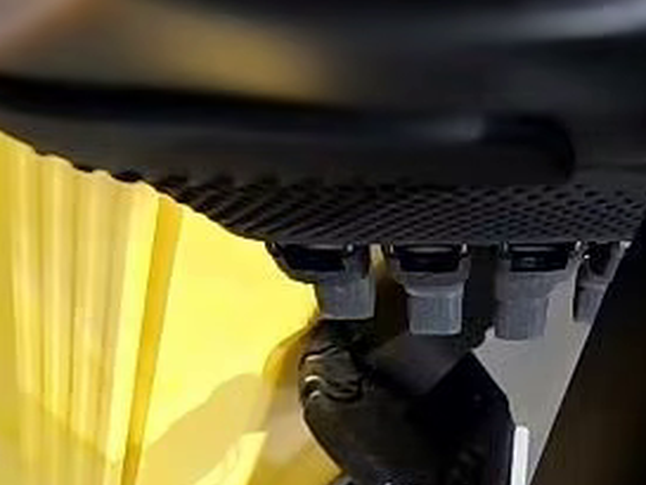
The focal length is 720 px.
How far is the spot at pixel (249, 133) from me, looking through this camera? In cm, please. about 7.5 centimetres
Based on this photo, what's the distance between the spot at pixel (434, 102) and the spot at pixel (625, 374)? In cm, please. about 2.9 centimetres
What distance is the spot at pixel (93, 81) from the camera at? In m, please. about 0.071 metres
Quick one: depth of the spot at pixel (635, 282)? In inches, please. about 2.4 inches
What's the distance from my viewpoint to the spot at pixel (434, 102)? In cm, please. about 6.3 centimetres
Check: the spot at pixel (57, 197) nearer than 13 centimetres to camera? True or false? false
